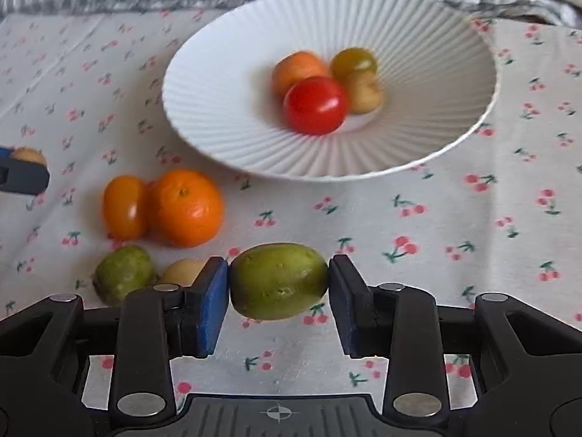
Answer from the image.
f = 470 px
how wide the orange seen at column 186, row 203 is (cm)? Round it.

4cm

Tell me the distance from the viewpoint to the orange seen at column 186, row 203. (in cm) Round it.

24cm

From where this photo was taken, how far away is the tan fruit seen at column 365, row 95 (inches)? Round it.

12in

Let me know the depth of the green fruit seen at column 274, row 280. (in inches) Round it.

5in

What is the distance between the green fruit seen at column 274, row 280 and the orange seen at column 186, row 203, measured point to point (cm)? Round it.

11cm

